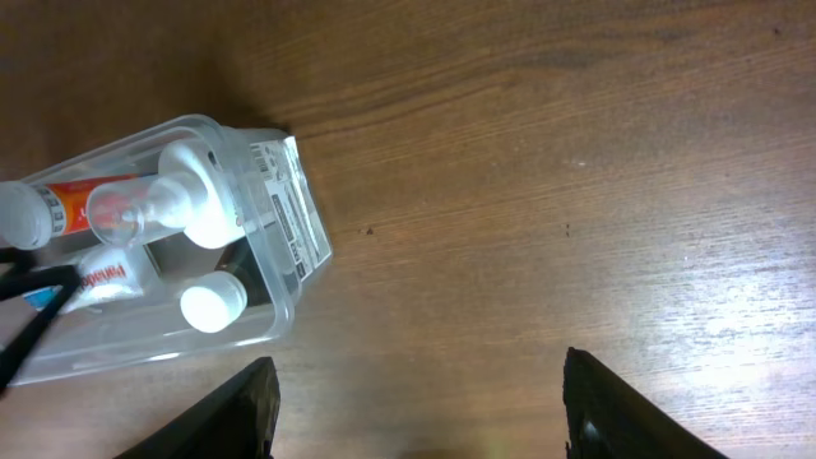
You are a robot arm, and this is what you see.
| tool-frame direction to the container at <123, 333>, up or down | Down |
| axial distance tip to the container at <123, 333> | 25.1 centimetres |
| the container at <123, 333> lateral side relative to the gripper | Left |
